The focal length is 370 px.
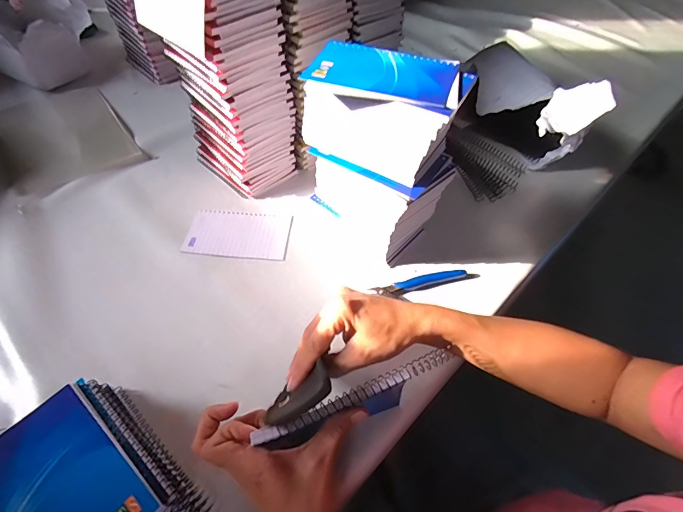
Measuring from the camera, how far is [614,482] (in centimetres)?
42.2

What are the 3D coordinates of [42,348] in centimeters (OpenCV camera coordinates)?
(-31.3, 9.7, 38.8)

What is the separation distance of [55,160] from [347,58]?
493 mm

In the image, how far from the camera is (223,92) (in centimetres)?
41.5

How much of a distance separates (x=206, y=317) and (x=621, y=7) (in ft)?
4.227

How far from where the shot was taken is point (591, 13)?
3.362 ft

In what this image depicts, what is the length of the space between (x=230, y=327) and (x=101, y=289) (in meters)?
0.163

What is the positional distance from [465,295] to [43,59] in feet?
2.572

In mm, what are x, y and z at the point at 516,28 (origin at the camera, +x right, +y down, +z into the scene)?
(416, -539, 879)

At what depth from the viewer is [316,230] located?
48.3cm

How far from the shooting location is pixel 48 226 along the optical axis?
47.9 centimetres

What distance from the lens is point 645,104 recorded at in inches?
31.40

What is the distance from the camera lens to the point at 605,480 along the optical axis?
0.426 metres

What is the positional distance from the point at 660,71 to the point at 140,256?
1062 mm

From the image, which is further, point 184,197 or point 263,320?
point 184,197

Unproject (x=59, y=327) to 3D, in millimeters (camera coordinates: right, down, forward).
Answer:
(-307, 78, 404)

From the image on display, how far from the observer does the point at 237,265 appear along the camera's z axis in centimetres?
46.4

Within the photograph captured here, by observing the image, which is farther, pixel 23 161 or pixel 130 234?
pixel 23 161

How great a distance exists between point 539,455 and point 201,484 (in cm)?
39.2

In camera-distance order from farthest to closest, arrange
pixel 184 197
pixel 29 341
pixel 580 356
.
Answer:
pixel 184 197, pixel 29 341, pixel 580 356

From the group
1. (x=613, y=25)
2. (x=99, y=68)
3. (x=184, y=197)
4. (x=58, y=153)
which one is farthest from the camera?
(x=613, y=25)

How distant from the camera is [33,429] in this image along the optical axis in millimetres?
283

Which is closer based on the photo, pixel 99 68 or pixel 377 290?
pixel 377 290
